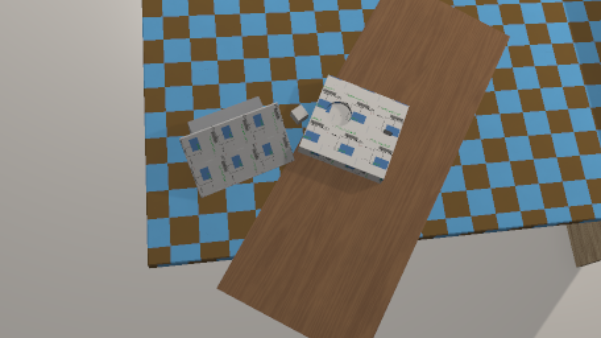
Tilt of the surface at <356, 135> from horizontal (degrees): 0
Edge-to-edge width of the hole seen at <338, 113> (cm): 4.7
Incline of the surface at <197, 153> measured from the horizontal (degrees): 40
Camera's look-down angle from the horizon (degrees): 73
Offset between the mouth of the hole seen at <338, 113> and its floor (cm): 0.9
